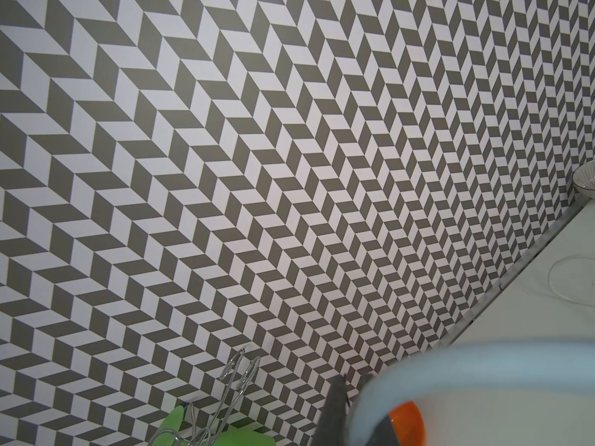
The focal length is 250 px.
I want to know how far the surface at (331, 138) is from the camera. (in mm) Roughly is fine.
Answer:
I'd estimate 336 mm.
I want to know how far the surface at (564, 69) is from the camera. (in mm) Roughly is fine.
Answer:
I'd estimate 395 mm.
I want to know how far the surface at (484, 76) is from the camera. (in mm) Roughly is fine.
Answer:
I'd estimate 361 mm.
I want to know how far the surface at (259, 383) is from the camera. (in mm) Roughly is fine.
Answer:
I'd estimate 427 mm.
